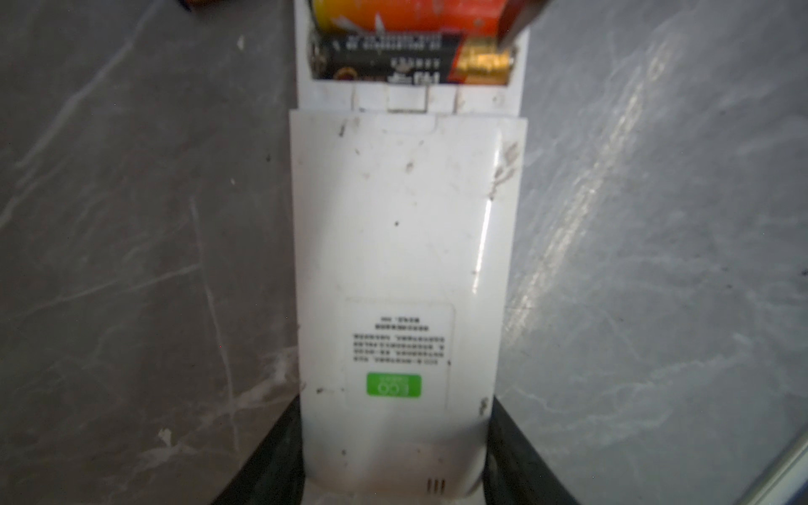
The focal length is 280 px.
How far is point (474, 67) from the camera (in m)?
0.06
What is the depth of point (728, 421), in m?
0.09
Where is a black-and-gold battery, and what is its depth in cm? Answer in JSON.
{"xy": [397, 58], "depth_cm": 6.5}
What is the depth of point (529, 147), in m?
0.08
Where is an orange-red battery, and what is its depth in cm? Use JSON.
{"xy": [469, 16], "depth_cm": 6.2}
